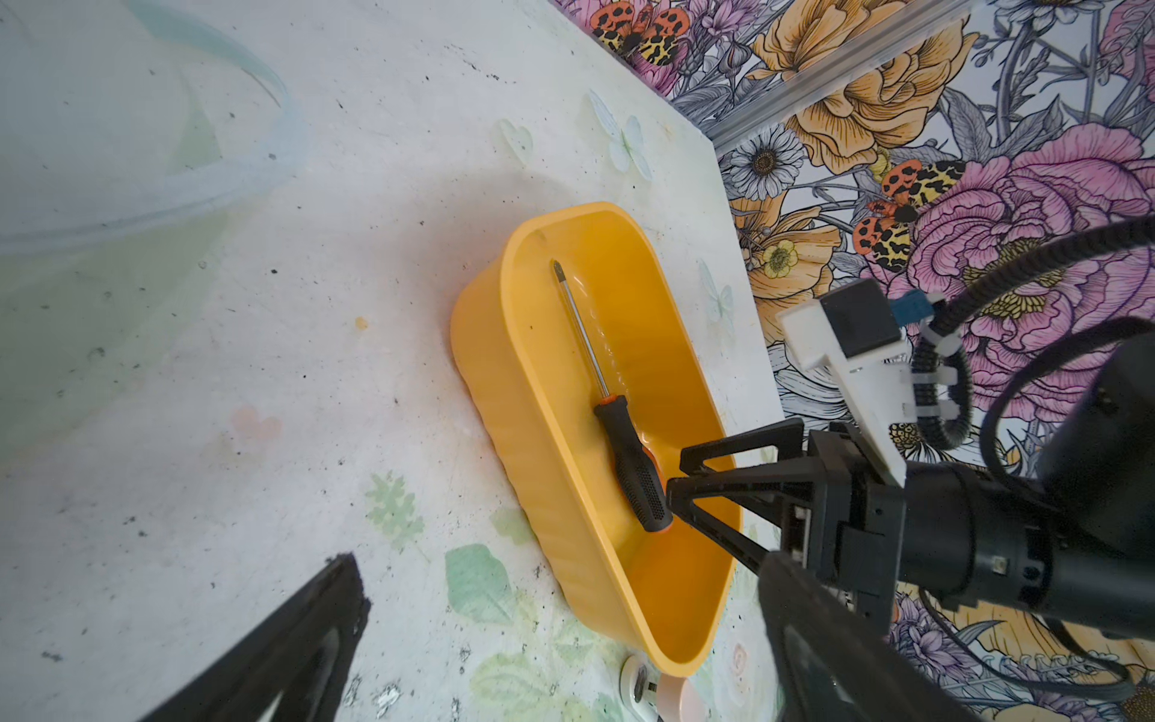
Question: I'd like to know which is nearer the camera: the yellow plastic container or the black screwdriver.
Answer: yellow plastic container

